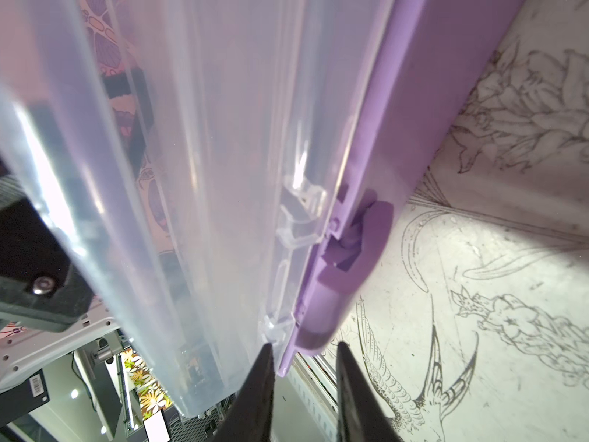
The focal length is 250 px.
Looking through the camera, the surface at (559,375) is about 10.1 cm away.
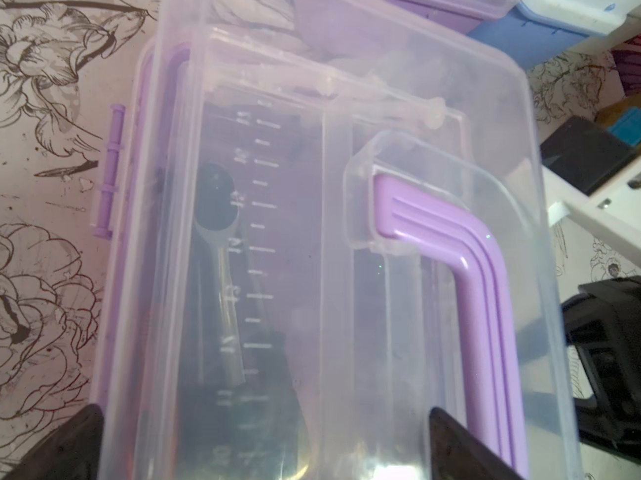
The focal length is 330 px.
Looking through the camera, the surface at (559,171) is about 18.1 cm away.
